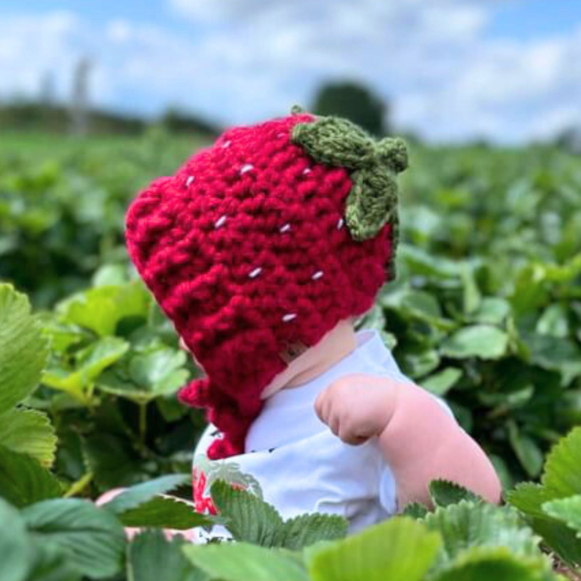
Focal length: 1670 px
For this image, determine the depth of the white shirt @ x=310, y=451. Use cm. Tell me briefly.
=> Seen from the camera, the white shirt @ x=310, y=451 lies at a depth of 109.6cm.
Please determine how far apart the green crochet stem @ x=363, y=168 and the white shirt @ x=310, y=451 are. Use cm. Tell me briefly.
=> Taking depth into account, the green crochet stem @ x=363, y=168 and the white shirt @ x=310, y=451 are 19.1cm apart.
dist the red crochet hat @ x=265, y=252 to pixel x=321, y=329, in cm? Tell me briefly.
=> The segment joining the red crochet hat @ x=265, y=252 and pixel x=321, y=329 has a length of 6.7cm.
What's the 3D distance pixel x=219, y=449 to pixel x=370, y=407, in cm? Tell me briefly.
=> The distance from pixel x=219, y=449 to pixel x=370, y=407 is 17.9cm.
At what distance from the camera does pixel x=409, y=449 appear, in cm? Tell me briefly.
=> Measured from the camera, pixel x=409, y=449 is 102.3cm away.
